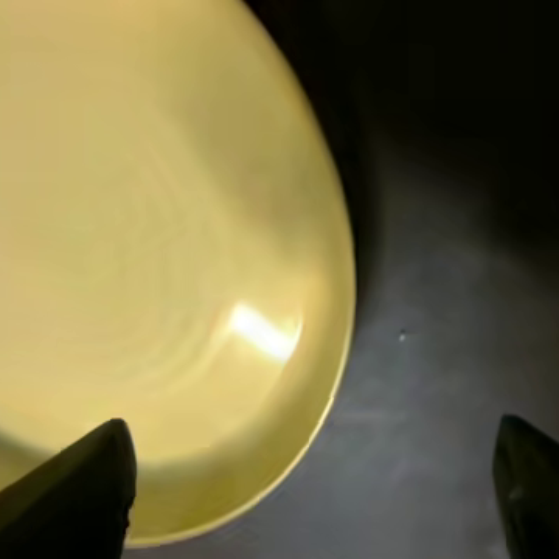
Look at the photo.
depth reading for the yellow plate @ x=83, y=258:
16 centimetres
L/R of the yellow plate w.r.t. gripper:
left
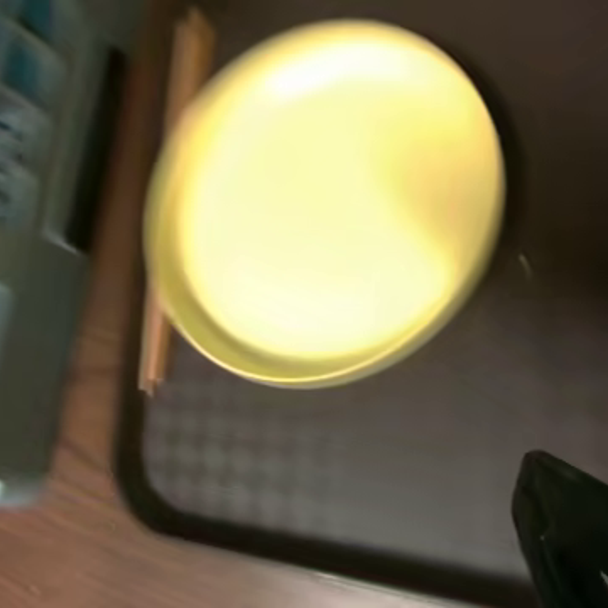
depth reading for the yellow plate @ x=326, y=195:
29 centimetres
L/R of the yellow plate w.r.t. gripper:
right
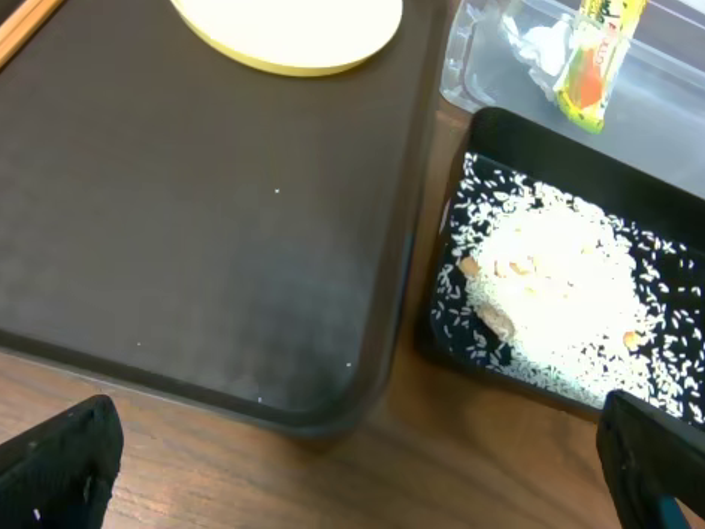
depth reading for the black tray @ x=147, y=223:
28 centimetres
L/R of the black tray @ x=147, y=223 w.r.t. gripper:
left
